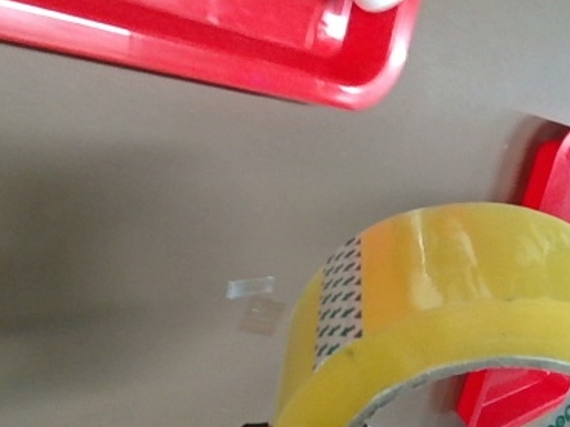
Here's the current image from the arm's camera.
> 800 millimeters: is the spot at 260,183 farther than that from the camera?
no
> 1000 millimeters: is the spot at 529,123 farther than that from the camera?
no
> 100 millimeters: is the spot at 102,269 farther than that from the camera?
yes
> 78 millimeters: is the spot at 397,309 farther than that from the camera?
yes
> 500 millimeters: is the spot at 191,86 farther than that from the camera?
no
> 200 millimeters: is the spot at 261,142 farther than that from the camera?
yes
